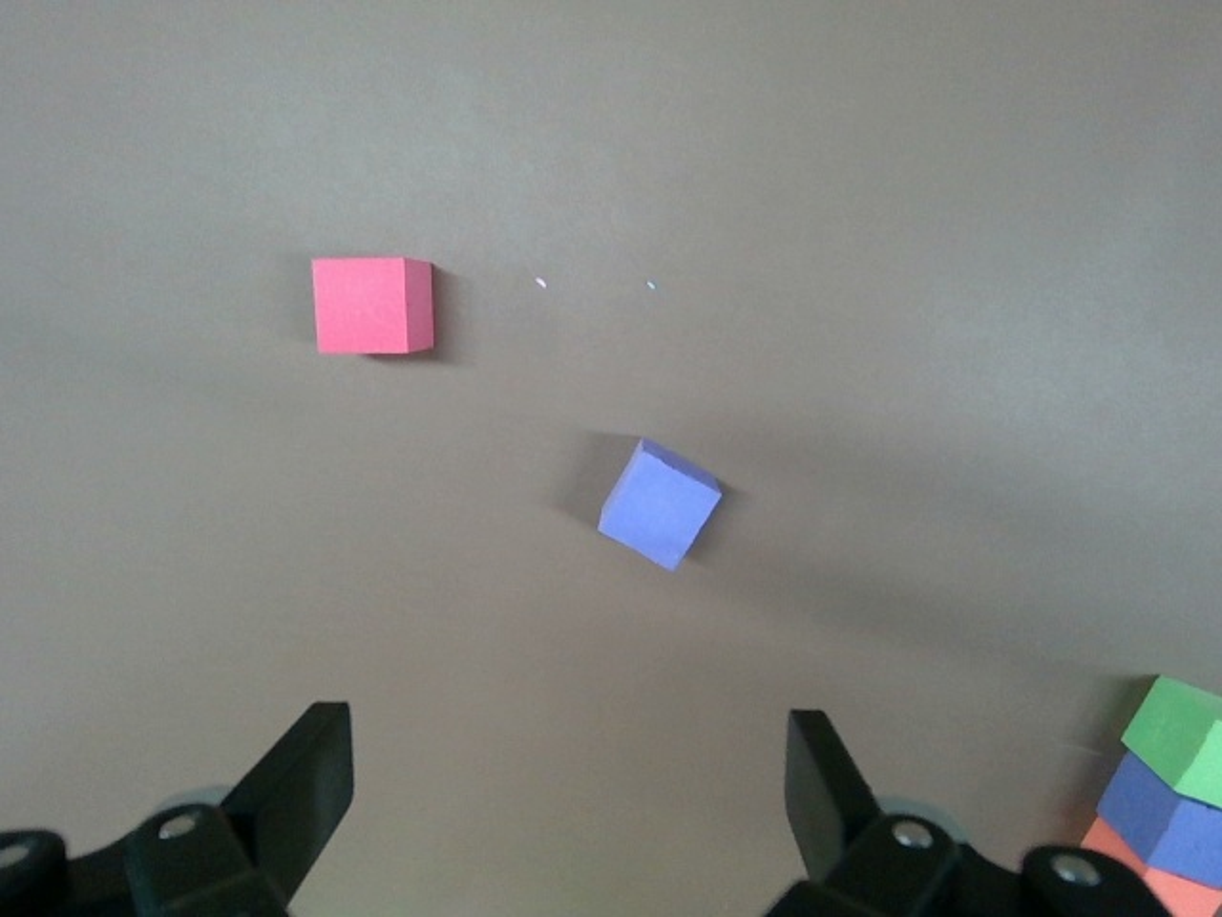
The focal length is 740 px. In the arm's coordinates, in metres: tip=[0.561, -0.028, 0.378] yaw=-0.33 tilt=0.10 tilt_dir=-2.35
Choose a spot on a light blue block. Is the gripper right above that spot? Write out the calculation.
Light blue block: pixel (663, 497)
Spot straight below the gripper: (623, 468)
Error right in the picture ≈ 0.027 m
Error up in the picture ≈ -0.014 m
Picture right, in the arm's axes = (cos(yaw), sin(yaw)) = (cos(-0.33), sin(-0.33)) = (0.946, -0.324)
Picture up, in the arm's axes = (-sin(yaw), cos(yaw)) = (0.324, 0.946)
Move = error right × picture right + error up × picture up = 0.027 × (0.946, -0.324) + (-0.014) × (0.324, 0.946) = (0.021, -0.022) m
New position = tip + move = (0.561, -0.028) + (0.021, -0.022) = (0.582, -0.050) m
Length of the move = √(0.021² + (-0.022)²) = 0.030 m
Lined up (within 0.02 m)? 0.030 ≥ 0.02, so no
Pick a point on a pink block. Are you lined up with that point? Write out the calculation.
Pink block: pixel (371, 300)
Spot straight below the gripper: (623, 468)
Error right in the picture ≈ -0.155 m
Error up in the picture ≈ 0.115 m
Picture right, in the arm's axes = (cos(yaw), sin(yaw)) = (cos(-0.33), sin(-0.33)) = (0.946, -0.324)
Picture up, in the arm's axes = (-sin(yaw), cos(yaw)) = (0.324, 0.946)
Move = error right × picture right + error up × picture up = -0.155 × (0.946, -0.324) + 0.115 × (0.324, 0.946) = (-0.109, 0.159) m
New position = tip + move = (0.561, -0.028) + (-0.109, 0.159) = (0.452, 0.131) m
Length of the move = √((-0.109)² + 0.159²) = 0.193 m
Lined up (within 0.02 m)? 0.193 ≥ 0.02, so no
